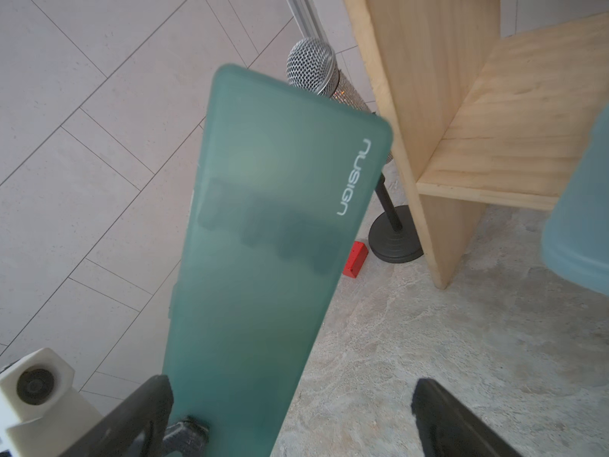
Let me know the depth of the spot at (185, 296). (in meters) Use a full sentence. The distance between the lens and the spot at (185, 296) is 0.115 meters.
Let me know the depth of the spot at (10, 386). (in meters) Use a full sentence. The distance between the lens and the spot at (10, 386) is 0.113 meters.
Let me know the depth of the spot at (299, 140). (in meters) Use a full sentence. The distance between the lens and the spot at (299, 140) is 0.097 meters.
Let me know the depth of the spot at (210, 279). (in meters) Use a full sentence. The distance between the lens and the spot at (210, 279) is 0.113 meters.
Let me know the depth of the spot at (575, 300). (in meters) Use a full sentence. The distance between the lens and the spot at (575, 300) is 0.314 meters.
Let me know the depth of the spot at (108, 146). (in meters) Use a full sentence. The distance between the lens and the spot at (108, 146) is 0.408 meters.
